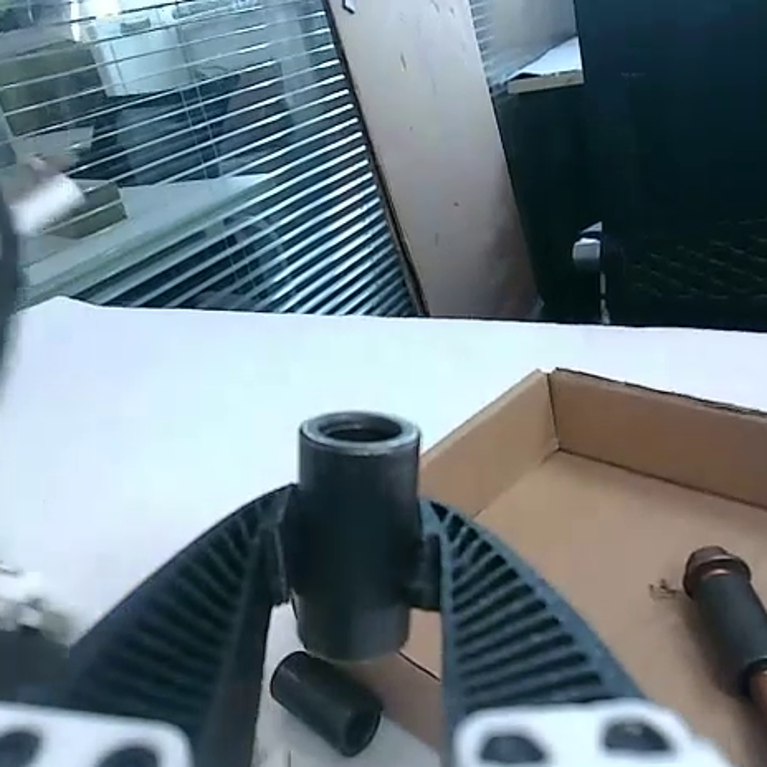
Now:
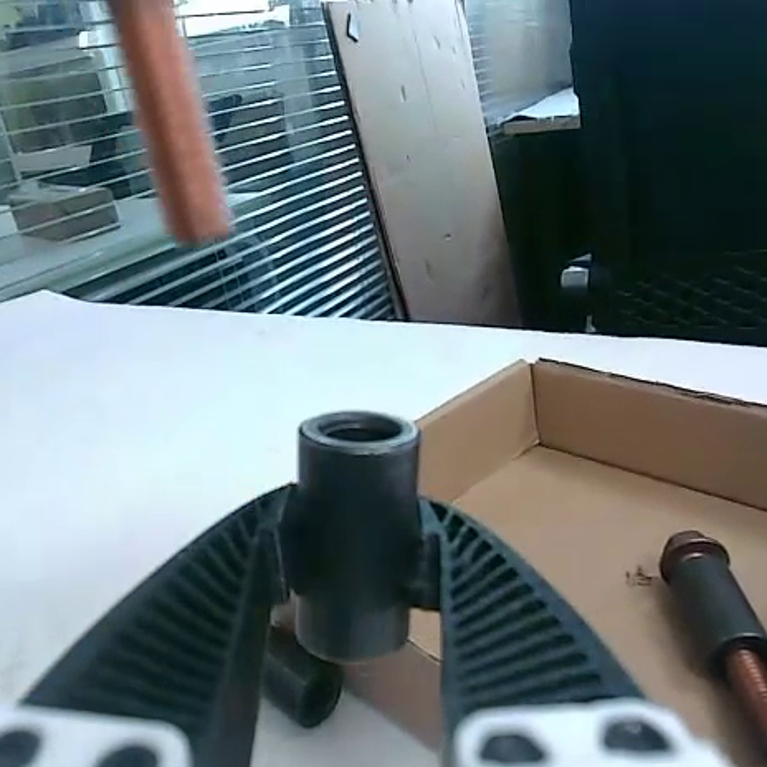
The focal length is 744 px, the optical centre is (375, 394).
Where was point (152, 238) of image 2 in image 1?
[162, 231]
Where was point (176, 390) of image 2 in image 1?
[196, 401]
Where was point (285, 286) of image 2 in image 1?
[295, 268]
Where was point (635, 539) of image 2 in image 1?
[658, 551]
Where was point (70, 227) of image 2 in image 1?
[81, 226]
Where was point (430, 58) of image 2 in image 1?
[430, 23]
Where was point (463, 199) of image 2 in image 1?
[470, 166]
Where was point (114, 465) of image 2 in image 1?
[143, 484]
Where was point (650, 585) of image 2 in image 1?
[674, 599]
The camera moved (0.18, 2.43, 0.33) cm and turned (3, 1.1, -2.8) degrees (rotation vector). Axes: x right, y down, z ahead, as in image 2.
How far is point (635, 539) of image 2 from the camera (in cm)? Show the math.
Same point in image 1: (658, 551)
Lens distortion: small
With the camera's turn undone = (658, 551) rotated by (-3, -1.1, 2.8) degrees = (636, 604)
Disparity in y = 604 - 539 = 65 px
Pixels from centre = 604 - 394 = 210 px
Depth = (focal length * move down - pixels from centre * move ahead) / disparity = (744 * 2.43 - 210 * 0.33) / 65 = (1807.92 - 69.3) / 65 = 1738.62 / 65 = 26.7 cm
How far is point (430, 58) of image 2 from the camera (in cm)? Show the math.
Same point in image 1: (430, 23)
Lens distortion: small
With the camera's turn undone = (430, 23) rotated by (-3, -1.1, 2.8) degrees = (431, 74)
Disparity in y = 74 - 58 = 16 px
Pixels from centre = 74 - 394 = -320 px
Depth = (focal length * move down - pixels from centre * move ahead) / disparity = (744 * 2.43 - (-320) * 0.33) / 16 = (1807.92 - (-105.6)) / 16 = 1913.52 / 16 = 119.6 cm
